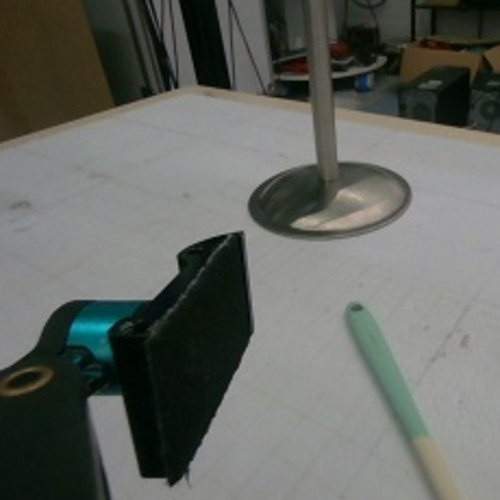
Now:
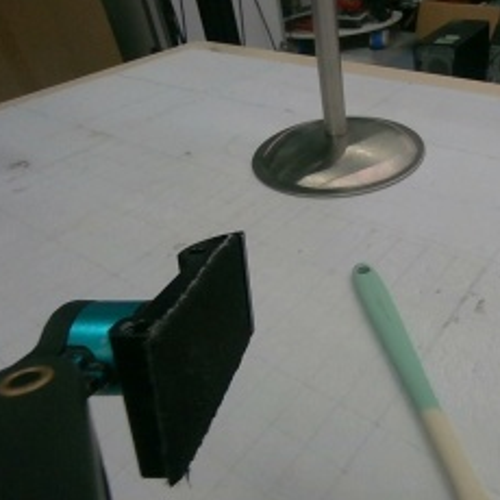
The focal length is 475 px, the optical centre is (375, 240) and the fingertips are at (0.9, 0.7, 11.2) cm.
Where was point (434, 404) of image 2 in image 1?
[424, 433]
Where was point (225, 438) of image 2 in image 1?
[228, 467]
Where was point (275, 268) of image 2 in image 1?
[272, 306]
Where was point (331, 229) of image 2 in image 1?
[324, 269]
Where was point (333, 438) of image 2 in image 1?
[331, 466]
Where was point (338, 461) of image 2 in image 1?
[335, 489]
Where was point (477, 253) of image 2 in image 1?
[461, 292]
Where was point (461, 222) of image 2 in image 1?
[446, 263]
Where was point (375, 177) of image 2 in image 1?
[364, 220]
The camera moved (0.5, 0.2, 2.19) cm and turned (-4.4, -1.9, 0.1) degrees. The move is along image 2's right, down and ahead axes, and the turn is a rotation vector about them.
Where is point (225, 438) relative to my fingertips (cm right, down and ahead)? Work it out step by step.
Match in image 1: (228, 467)
Lens distortion: small
With the camera's turn undone = (228, 467) rotated by (4.4, 1.9, -0.1) degrees = (250, 422)
Shift in x = 250 - 225 = 25 px
Pixels from centre = 250 - 375 = -125 px
Depth = (focal length · move right - pixels from centre · move ahead) / shift = (475 · 0.5 - (-125) · 2.19) / 25 = (237.5 - (-273.75)) / 25 = 511.25 / 25 = 20.4 cm
Right of the camera = (x - centre x) · depth / focal length = (225 - 375) · 20.4 / 475 = -6.4 cm
Down from the camera = (y - centre y) · depth / focal length = (438 - 240) · 20.4 / 475 = 8.5 cm
Offset = (right, down, depth) - fingertips = (-6.4, 8.5, 20.4) - (0.9, 0.7, 11.2) = (-7.3, 7.8, 9.2) cm
Between the fingers? no
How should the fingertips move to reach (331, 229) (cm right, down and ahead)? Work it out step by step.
Match in image 1: (324, 269)
Lens distortion: small
With the camera's turn undone = (324, 269) rotated by (4.4, 1.9, -0.1) degrees = (340, 233)
Shift in x = 340 - 331 = 9 px, too small to triangulate
Depth by eye ≈ 32.1 cm
Right of the camera = (x - centre x) · depth / focal length = (331 - 375) · 32.1 / 475 = -3.0 cm
Down from the camera = (y - centre y) · depth / focal length = (229 - 240) · 32.1 / 475 = -0.7 cm
Offset = (right, down, depth) - fingertips = (-3.0, -0.7, 32.1) - (0.9, 0.7, 11.2) = (-3.9, -1.4, 20.9) cm
Between the fingers? no
